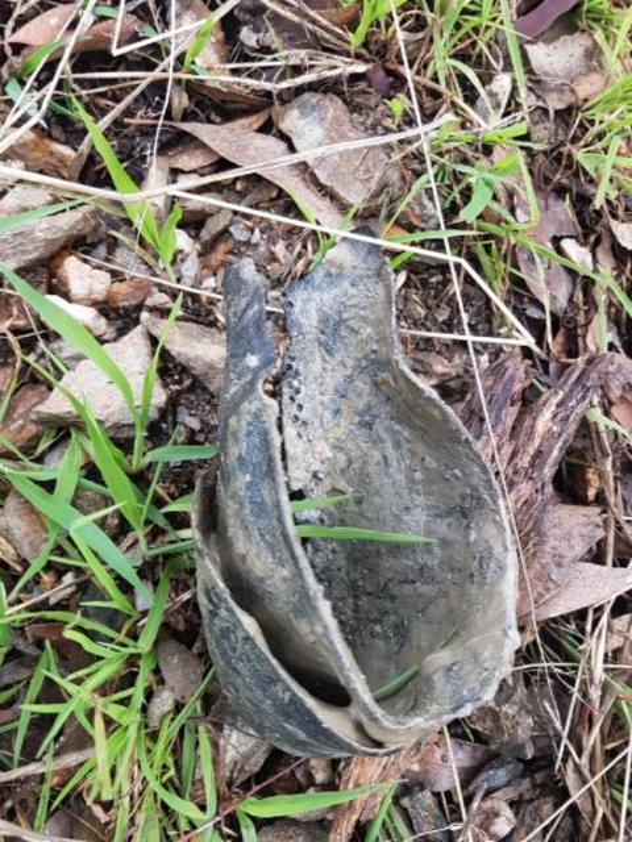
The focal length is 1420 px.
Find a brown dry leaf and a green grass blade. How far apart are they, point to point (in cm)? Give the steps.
Brown dry leaf: pixel (257, 159), depth ≈ 43.5 cm
Green grass blade: pixel (304, 801), depth ≈ 38.1 cm
Difference across the image ≈ 18.4 cm
Depth difference = 43.5 − 38.1 = 5.4 cm
Straight-line distance = √(difference across the image² + depth difference²) = √(18.4² + 5.4²) = 19.2 cm
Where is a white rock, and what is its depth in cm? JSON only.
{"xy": [105, 390], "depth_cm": 39.8}
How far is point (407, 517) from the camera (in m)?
0.372
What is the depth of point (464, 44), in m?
0.449
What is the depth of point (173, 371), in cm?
41.1
